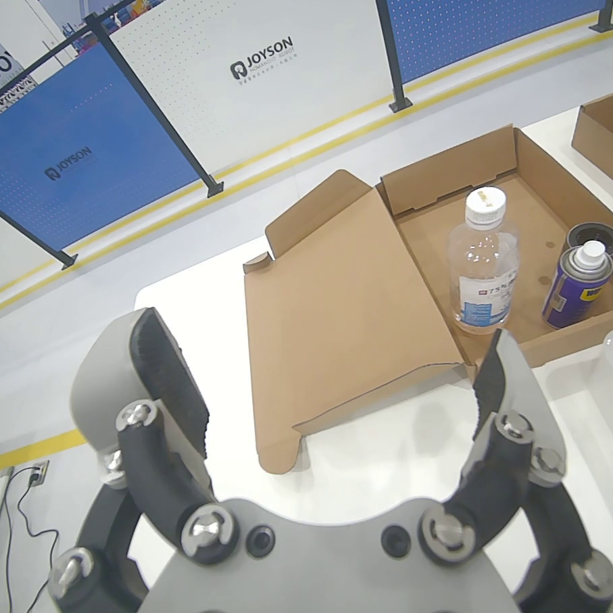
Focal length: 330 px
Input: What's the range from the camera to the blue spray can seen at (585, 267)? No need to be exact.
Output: 11 inches
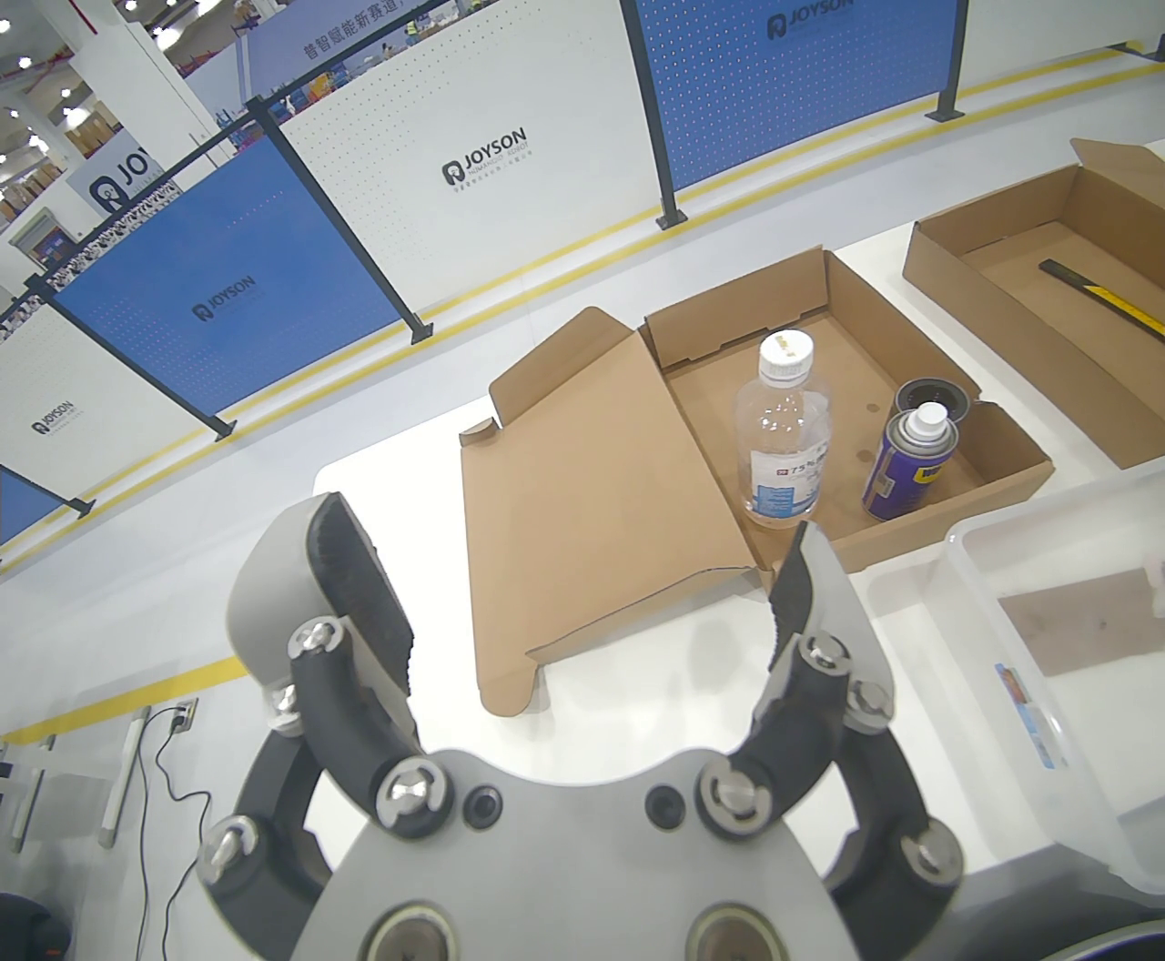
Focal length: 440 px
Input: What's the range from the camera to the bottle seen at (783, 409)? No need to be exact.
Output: 11 inches
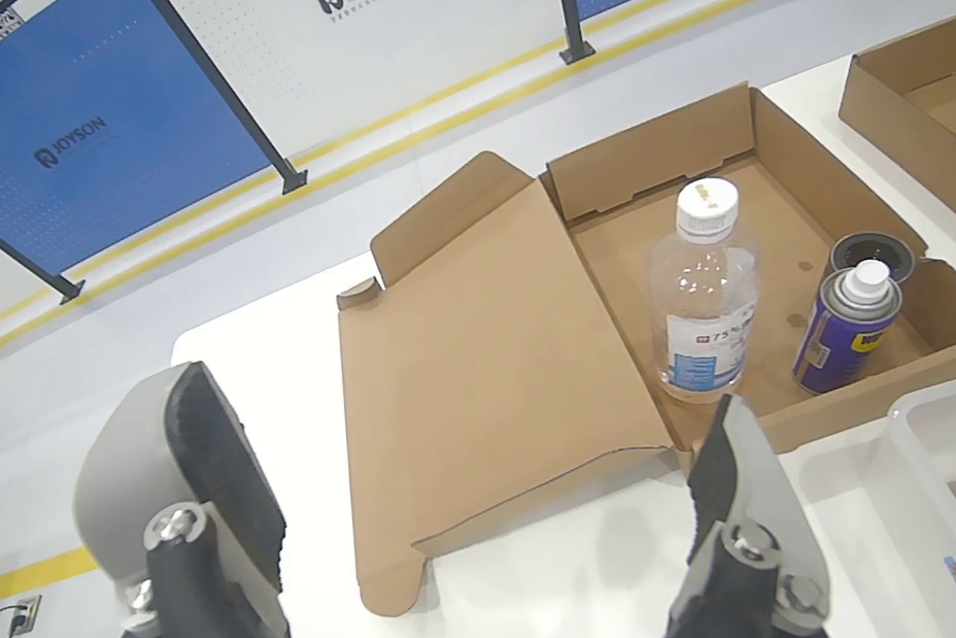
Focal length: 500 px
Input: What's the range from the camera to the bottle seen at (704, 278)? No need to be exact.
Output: 11 inches
